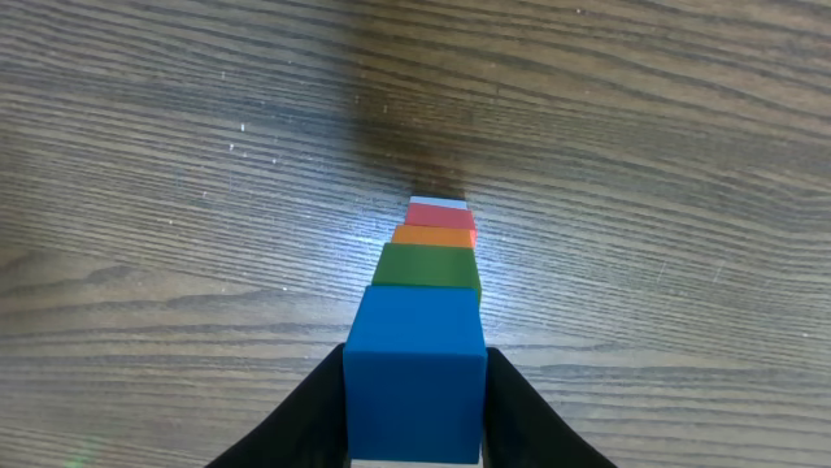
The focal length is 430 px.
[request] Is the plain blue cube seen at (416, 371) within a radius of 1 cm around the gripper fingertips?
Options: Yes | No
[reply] No
